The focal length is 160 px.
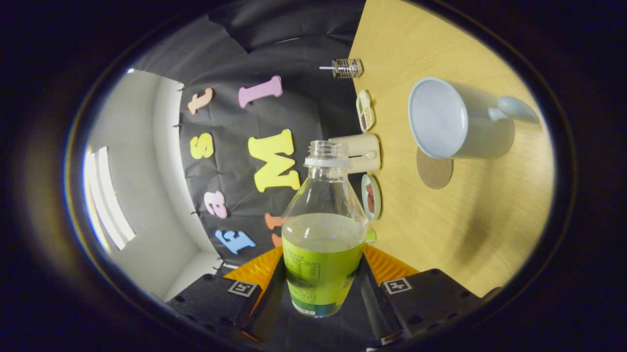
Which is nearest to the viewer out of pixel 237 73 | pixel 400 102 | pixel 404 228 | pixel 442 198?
pixel 442 198

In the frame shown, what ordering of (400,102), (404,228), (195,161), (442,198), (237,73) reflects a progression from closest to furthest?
(442,198) < (400,102) < (404,228) < (237,73) < (195,161)

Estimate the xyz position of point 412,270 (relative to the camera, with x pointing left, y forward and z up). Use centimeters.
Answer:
(-6.6, 7.6, -7.2)

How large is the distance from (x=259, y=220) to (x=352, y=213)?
39.55 inches

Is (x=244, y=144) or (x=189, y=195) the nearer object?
(x=244, y=144)

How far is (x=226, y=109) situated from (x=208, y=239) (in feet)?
4.31

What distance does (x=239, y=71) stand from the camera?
0.65 meters

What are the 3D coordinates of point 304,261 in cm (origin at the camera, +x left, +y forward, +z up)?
(0.9, 9.0, -6.2)

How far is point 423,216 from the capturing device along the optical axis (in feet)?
0.94

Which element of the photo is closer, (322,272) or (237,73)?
(322,272)

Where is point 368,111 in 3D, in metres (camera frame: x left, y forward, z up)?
(-0.184, 0.505, 0.285)

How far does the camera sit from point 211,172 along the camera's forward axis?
2.968ft

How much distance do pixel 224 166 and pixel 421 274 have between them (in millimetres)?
1063

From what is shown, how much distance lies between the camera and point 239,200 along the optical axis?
942mm

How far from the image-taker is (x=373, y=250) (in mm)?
117

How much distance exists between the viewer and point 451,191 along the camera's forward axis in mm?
188

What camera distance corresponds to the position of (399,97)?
0.31 metres

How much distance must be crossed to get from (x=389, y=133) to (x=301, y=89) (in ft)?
1.70

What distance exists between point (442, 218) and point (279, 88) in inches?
34.99

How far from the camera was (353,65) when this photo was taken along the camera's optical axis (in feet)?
1.37

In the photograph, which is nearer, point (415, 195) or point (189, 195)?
point (415, 195)

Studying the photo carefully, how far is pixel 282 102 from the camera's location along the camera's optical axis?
70.5cm

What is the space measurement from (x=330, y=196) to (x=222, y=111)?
3.339 feet
